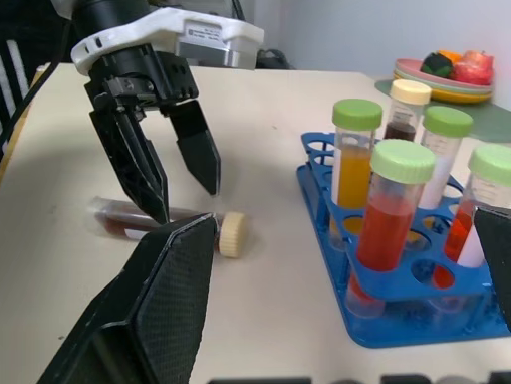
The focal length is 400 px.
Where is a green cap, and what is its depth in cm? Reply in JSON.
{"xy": [402, 161], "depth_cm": 19.6}
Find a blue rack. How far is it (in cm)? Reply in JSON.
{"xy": [422, 314], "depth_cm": 25.8}
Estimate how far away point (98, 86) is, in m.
0.242
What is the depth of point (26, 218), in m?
0.306
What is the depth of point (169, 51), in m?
0.250
